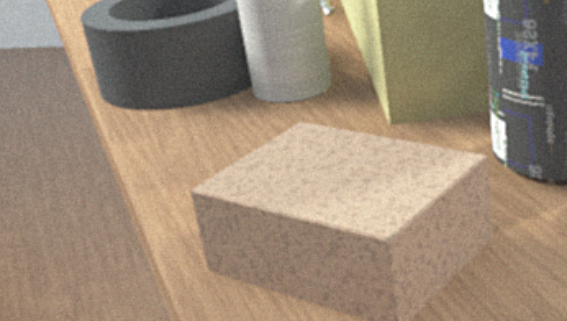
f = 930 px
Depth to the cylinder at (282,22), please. 501 mm
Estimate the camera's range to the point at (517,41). 366 mm
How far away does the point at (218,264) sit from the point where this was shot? 364 mm
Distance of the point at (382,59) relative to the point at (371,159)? 116 mm
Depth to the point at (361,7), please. 531 mm
